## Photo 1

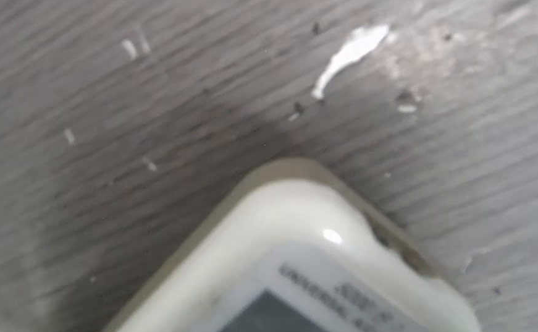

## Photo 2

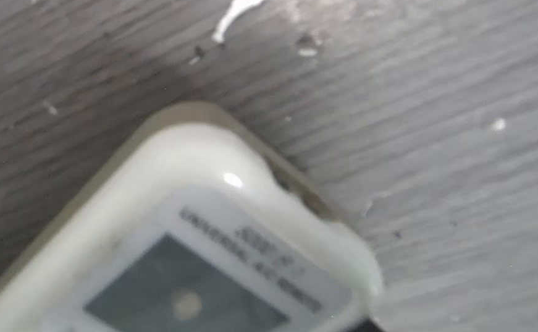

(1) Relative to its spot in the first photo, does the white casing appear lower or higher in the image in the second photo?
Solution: higher
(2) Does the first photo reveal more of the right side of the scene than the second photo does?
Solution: no
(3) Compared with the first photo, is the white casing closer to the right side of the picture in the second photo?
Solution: no
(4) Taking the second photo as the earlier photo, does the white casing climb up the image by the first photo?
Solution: no
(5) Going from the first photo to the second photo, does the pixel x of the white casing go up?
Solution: no
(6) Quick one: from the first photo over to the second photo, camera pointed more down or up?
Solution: down
